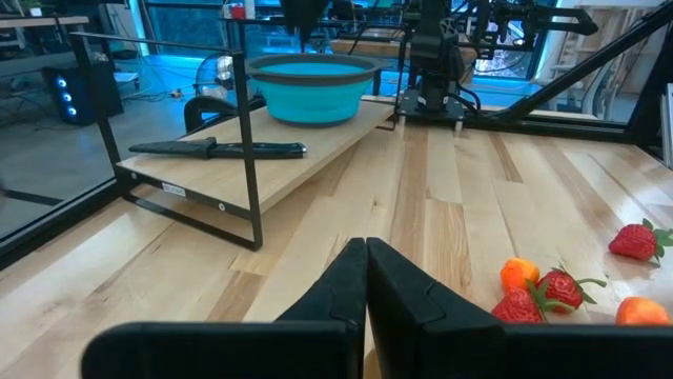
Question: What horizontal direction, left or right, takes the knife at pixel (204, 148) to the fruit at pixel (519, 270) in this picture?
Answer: Right.

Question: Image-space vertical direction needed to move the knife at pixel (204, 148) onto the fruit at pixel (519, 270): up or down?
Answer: Down.

